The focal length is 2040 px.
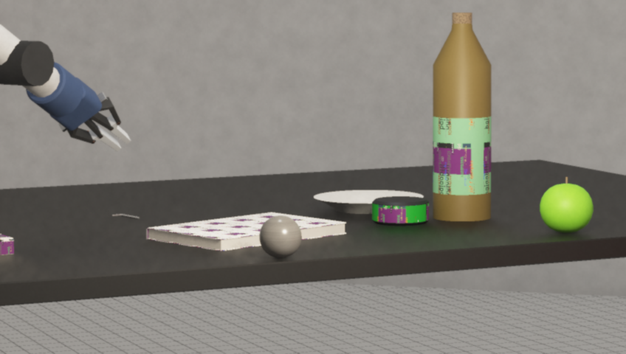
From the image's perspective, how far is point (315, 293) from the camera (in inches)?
245.56

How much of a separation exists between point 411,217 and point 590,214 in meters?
0.27

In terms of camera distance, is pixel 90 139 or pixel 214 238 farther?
pixel 90 139

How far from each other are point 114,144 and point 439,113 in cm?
54.6

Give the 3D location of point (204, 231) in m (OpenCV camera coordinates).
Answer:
(-0.151, 0.076, 2.850)

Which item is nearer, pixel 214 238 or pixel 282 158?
pixel 214 238

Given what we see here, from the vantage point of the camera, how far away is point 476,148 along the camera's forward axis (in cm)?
304.7

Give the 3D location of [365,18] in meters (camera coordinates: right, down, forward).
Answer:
(0.161, -0.491, 6.293)

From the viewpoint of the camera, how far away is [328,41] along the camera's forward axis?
6.34 m

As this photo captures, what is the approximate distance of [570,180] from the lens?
358.4 centimetres

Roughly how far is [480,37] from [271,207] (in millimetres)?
3045

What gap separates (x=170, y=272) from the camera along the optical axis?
102.79 inches

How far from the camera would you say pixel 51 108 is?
10.086 ft

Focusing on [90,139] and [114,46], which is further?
[114,46]

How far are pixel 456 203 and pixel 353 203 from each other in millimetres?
167

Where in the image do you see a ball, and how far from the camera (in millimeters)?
[280,236], 2675 millimeters

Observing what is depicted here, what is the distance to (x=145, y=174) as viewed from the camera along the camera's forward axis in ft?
21.58

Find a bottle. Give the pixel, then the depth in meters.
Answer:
[461,126], 3.039 meters

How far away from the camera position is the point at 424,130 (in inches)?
246.98
